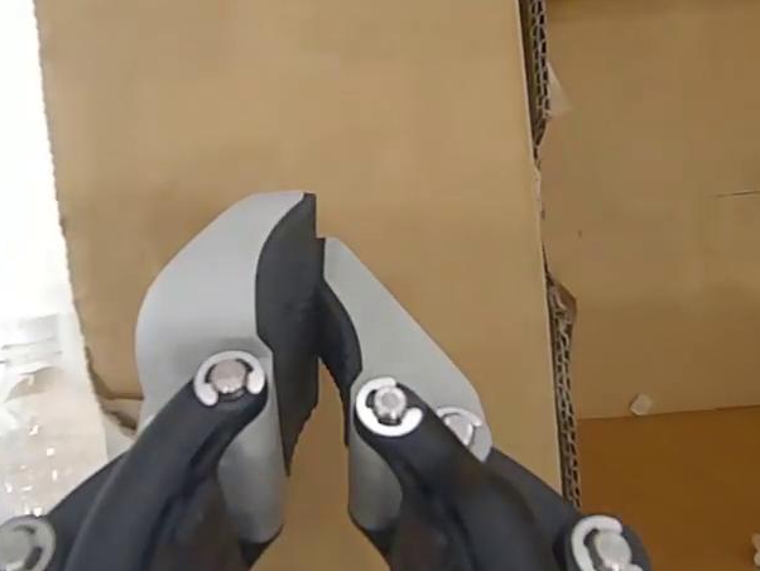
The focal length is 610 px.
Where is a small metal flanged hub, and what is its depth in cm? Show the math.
Position in the image: (230, 373)
Opposite edges: (194, 385), (261, 366)
Apparent size = √((261 − 194)² + (385 − 366)²) = 70 px
Actual size ≈ 1.0 cm
Depth = focal length × actual size ÷ apparent size = 610 × 1.0 ÷ 70 = 8.7 cm
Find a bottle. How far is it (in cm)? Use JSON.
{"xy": [39, 428], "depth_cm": 34.3}
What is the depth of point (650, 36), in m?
0.31
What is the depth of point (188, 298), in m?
0.10
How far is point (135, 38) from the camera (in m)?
0.16
